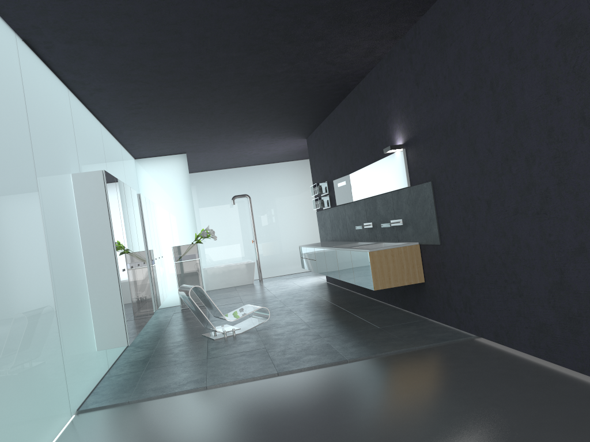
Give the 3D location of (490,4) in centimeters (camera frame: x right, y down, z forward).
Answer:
(179, -210, 469)

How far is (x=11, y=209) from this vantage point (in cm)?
421

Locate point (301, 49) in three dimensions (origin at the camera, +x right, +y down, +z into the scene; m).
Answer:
(0.09, -2.35, 6.56)

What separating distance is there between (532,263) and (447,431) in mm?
1897

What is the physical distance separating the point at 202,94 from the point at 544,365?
19.7 ft

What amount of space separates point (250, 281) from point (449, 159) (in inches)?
417

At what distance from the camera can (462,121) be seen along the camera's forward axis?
547 cm

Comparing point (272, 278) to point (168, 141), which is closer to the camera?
point (168, 141)

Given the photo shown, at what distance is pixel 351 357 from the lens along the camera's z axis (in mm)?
5719

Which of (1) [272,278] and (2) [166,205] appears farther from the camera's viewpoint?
(1) [272,278]

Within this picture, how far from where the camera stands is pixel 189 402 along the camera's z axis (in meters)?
4.98

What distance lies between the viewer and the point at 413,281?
276 inches

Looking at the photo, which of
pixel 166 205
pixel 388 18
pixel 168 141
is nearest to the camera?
pixel 388 18

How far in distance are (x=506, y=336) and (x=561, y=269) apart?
4.03ft

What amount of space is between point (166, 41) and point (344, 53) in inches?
98.2

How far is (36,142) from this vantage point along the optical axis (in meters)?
5.10

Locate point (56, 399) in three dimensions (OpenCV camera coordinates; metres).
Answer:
(-2.16, 1.51, 4.62)

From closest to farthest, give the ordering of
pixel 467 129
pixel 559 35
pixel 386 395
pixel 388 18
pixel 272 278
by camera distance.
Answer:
pixel 559 35 < pixel 386 395 < pixel 467 129 < pixel 388 18 < pixel 272 278

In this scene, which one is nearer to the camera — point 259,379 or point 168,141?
point 259,379

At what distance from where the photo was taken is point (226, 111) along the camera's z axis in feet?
30.4

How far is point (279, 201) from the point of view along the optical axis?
674 inches

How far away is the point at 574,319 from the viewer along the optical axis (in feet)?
13.7

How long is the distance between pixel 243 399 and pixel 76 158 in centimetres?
396
